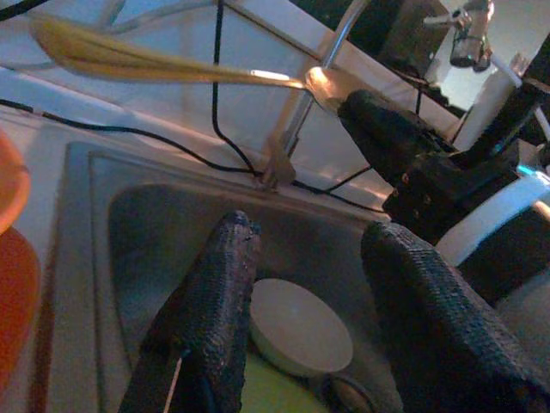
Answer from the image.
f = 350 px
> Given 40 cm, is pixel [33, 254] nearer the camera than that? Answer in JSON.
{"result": true}
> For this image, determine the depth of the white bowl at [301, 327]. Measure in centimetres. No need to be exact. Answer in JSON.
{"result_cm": 51}
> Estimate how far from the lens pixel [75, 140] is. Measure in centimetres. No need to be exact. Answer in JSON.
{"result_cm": 37}
